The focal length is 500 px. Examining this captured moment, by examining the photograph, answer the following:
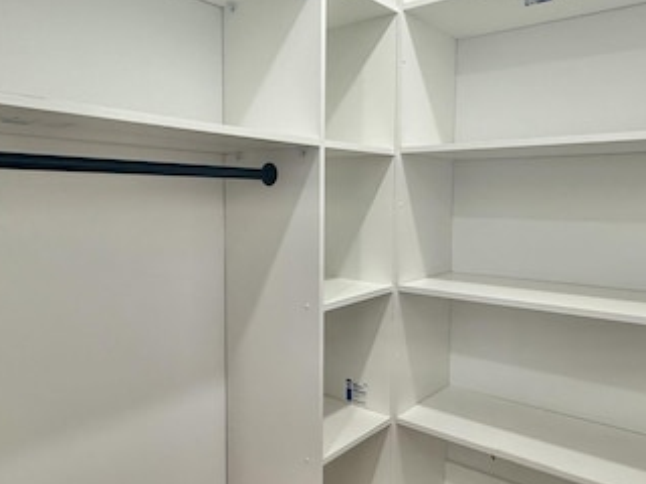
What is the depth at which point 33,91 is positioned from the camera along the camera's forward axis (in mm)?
1079

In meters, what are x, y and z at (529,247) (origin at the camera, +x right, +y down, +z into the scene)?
(0.68, 0.01, 1.63)

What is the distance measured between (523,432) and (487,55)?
1.22 m

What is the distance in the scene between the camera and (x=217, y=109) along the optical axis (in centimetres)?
146

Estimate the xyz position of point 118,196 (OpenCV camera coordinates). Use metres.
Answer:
(-0.52, -0.12, 1.26)

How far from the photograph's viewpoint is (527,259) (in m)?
1.64

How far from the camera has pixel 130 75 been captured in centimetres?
125

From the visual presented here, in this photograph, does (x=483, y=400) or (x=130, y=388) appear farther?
(x=483, y=400)

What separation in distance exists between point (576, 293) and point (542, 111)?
587 mm

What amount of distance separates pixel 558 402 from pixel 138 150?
4.87 feet

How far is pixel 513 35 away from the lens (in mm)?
1616

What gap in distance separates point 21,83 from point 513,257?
4.84 feet

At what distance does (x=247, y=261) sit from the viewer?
1468 mm

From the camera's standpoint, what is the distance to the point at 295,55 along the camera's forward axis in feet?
4.23

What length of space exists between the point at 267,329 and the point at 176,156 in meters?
0.55

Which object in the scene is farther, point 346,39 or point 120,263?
point 346,39

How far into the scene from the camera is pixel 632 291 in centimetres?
143

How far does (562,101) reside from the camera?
60.9 inches

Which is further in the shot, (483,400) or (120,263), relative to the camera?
(483,400)

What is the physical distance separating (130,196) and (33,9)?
46cm

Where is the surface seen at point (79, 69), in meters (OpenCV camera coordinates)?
(-0.57, -0.40, 1.16)
